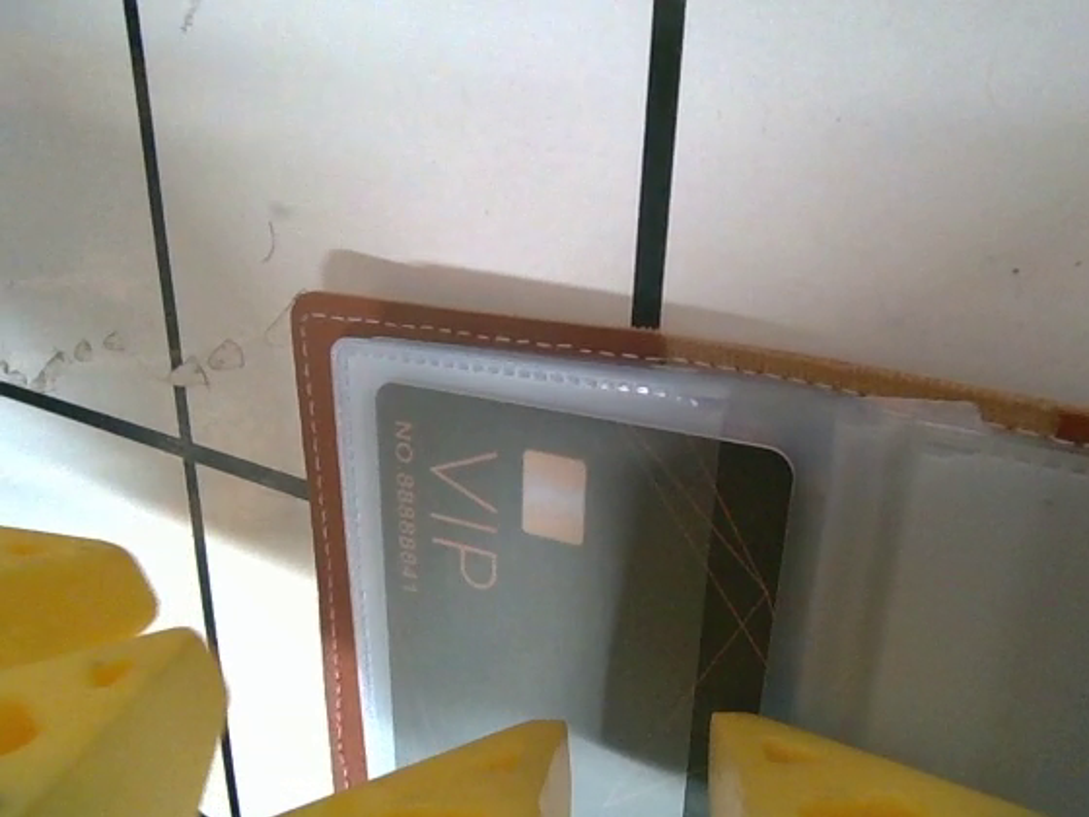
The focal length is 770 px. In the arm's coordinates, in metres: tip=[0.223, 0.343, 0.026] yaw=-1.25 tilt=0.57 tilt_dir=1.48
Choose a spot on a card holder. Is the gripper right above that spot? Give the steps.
Card holder: pixel (1014, 594)
Going straight down, the gripper lands at: (659, 737)
Error right in the image ≈ 0.038 m
Error up in the image ≈ 0.026 m
Image right, in the arm's axes = (cos(yaw), sin(yaw)) = (cos(-1.25), sin(-1.25)) = (0.315, -0.949)
Image up, in the arm's axes = (-sin(yaw), cos(yaw)) = (0.949, 0.315)
Move = error right * image right + error up * image up = 0.038 * (0.315, -0.949) + 0.026 * (0.949, 0.315) = (0.037, -0.028) m
Target = tip + move = (0.223, 0.343) + (0.037, -0.028) = (0.260, 0.315) m
Distance to move = sqrt(0.037^2 + (-0.028)^2) = 0.046 m
Lined up (within 0.02 m)? 0.046 >= 0.02, so no
